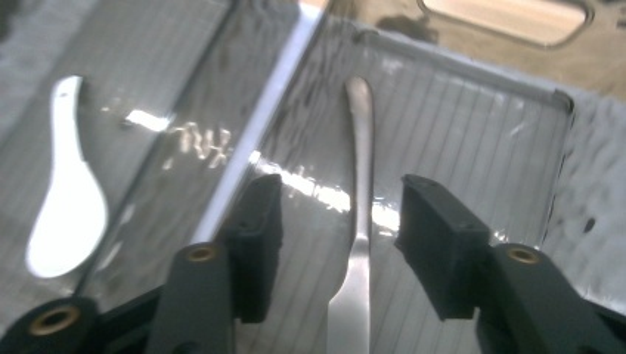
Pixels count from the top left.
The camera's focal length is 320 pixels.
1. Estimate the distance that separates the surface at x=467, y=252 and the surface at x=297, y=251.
5.0 in.
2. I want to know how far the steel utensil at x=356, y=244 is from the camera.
7.4 in.
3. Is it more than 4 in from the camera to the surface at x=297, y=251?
Yep.
